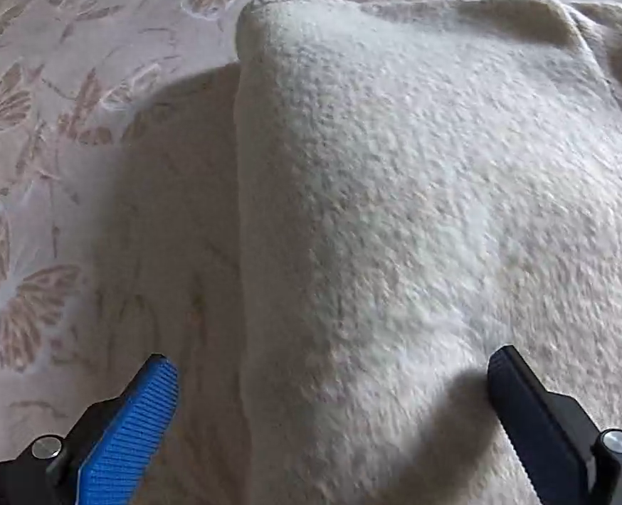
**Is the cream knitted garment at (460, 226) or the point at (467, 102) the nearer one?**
The cream knitted garment at (460, 226).

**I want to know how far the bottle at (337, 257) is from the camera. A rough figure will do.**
Not visible.

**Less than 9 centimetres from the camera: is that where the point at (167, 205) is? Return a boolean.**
False

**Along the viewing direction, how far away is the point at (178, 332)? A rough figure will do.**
19 centimetres.

